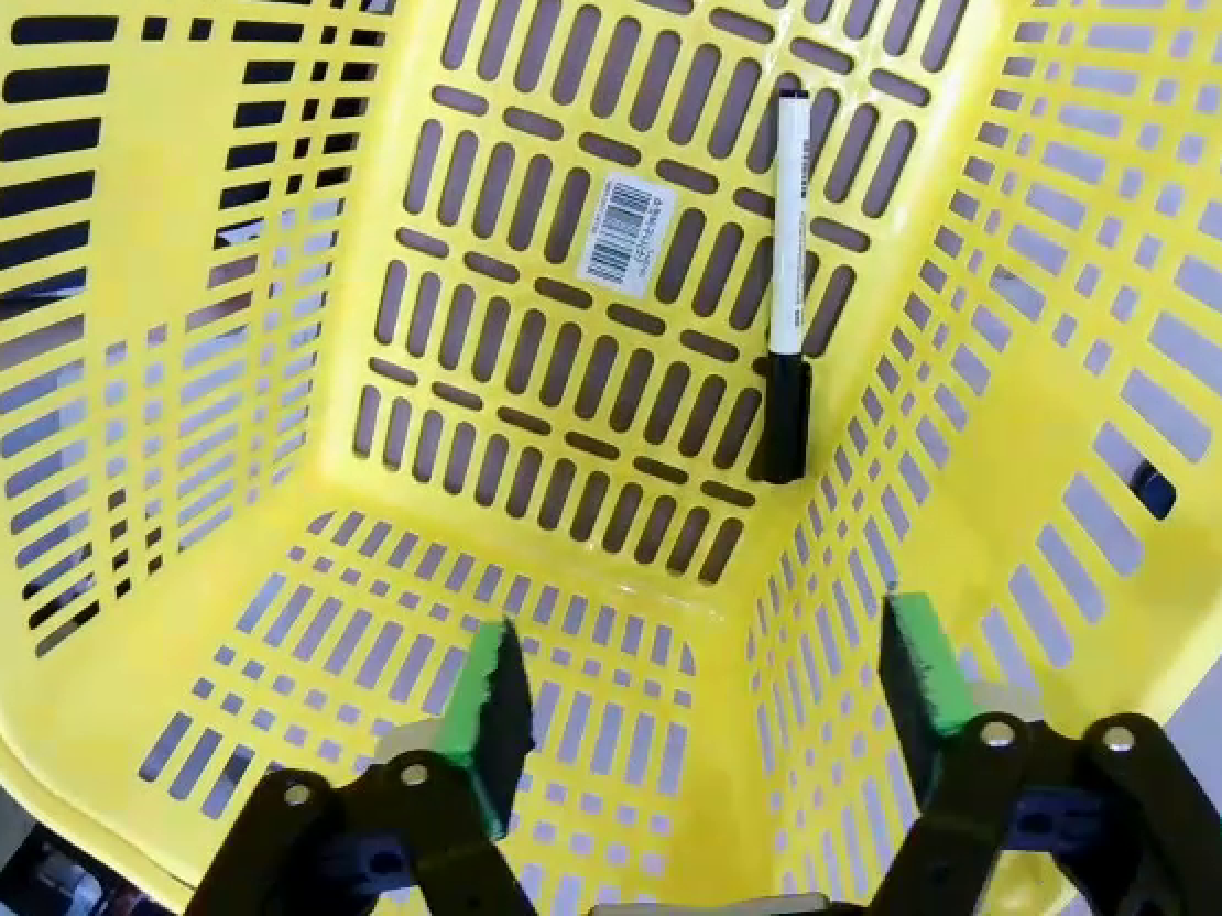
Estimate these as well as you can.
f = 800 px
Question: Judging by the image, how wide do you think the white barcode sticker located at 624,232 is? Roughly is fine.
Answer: It measures about 24 mm.

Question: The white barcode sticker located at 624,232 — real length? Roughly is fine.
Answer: Roughly 38 mm at its longest.

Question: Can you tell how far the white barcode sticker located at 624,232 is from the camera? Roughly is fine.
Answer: The camera is 268 mm from the white barcode sticker located at 624,232.

